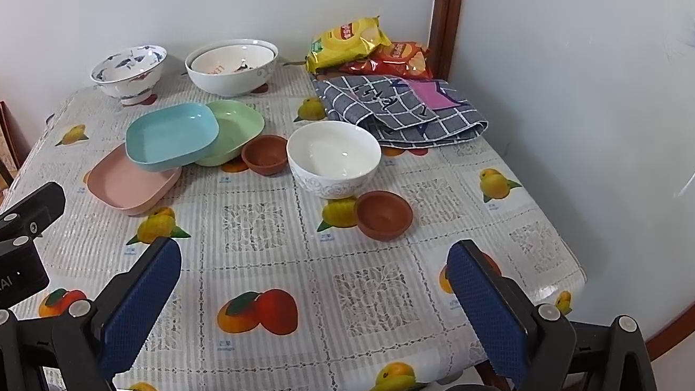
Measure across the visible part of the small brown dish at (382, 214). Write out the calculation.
Physical size ≈ 7.0 cm
Opposite edges: (355, 215), (412, 215)
Size in pixels = 412 - 355 = 57 px
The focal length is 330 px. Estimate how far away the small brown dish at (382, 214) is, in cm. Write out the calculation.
Distance from the camera = focal length * physical size / size in pixels = 330 * 7.0 / 57 = 40.5 cm
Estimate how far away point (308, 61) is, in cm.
67.9
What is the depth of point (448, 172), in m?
0.474
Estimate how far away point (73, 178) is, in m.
0.439
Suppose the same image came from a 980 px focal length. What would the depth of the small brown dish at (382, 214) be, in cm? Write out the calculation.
Distance from the camera = focal length * physical size / size in pixels = 980 * 7.0 / 57 = 120.4 cm
